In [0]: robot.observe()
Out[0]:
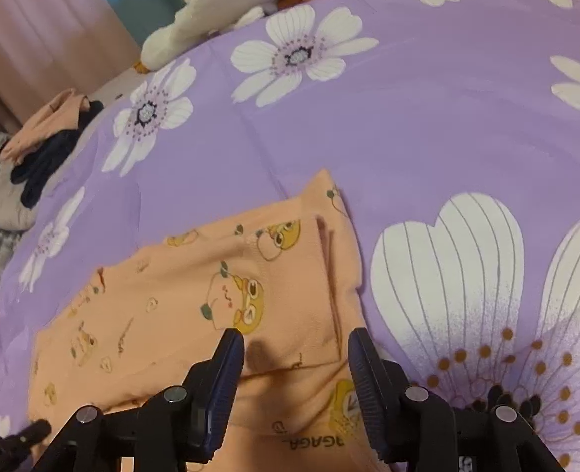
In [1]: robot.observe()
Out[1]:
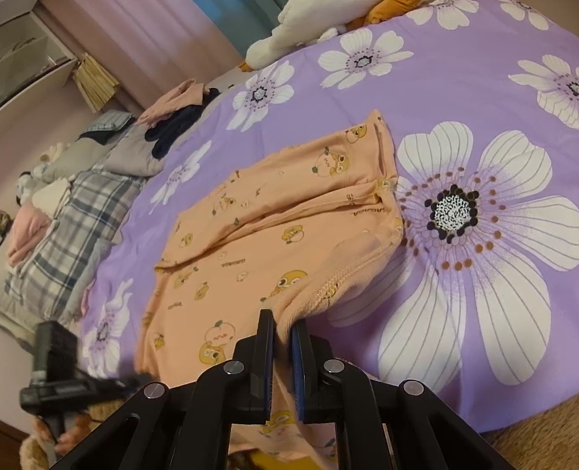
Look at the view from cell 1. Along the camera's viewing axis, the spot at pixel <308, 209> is 25.6 cm out.
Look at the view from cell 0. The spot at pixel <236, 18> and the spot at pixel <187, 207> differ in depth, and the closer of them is the spot at pixel <187, 207>.
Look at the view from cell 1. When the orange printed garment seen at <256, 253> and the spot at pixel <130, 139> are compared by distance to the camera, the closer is the orange printed garment seen at <256, 253>.
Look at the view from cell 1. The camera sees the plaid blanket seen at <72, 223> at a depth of 71.6 cm.
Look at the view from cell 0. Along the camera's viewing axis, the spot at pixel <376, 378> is 8.1 cm out.
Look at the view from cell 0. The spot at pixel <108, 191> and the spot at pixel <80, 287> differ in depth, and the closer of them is the spot at pixel <80, 287>.
